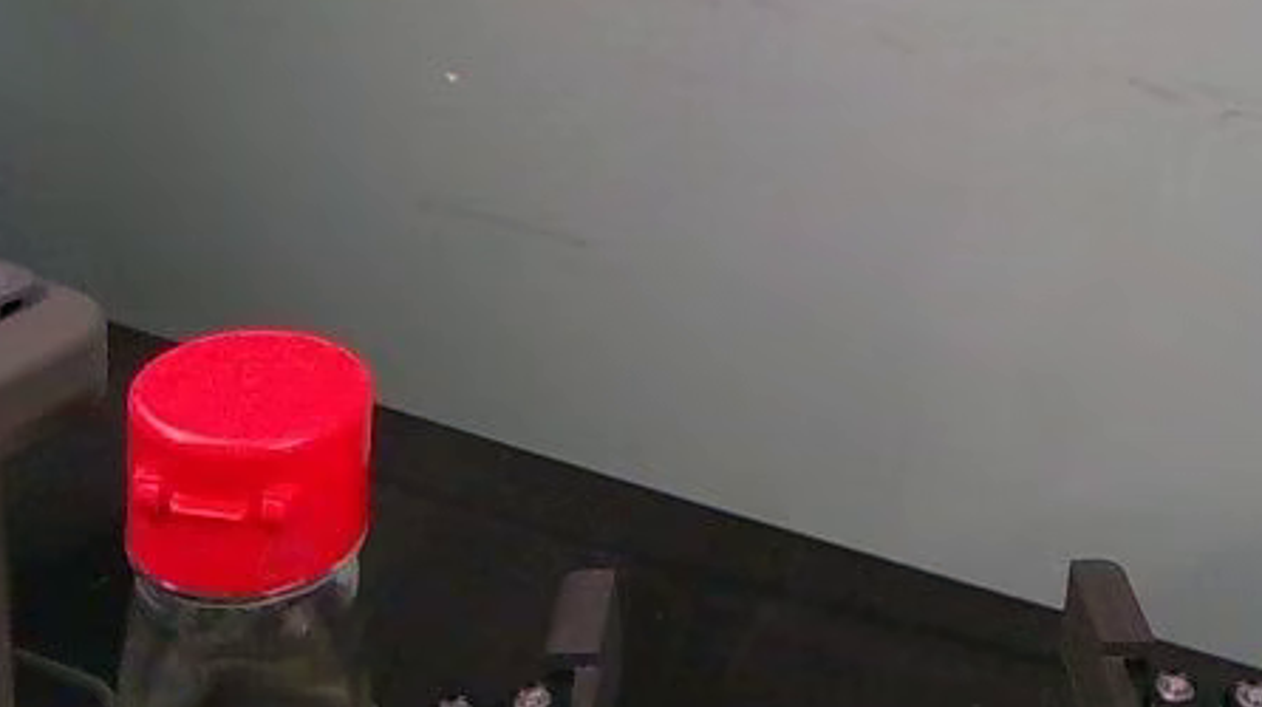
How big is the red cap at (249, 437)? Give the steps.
Physical span: about 3.3 cm
Edges: (246, 596), (251, 333)
Apparent span = sqrt((251 - 246)^2 + (596 - 333)^2) = 263 px
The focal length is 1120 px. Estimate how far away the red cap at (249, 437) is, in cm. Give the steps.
Distance from the camera = focal length * physical span / apparent span = 1120 * 3.3 / 263 = 14.1 cm
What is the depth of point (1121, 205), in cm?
63.9
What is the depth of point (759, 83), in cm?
66.3
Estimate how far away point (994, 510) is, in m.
0.72
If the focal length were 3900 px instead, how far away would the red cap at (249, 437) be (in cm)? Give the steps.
Distance from the camera = focal length * physical span / apparent span = 3900 * 3.3 / 263 = 48.9 cm
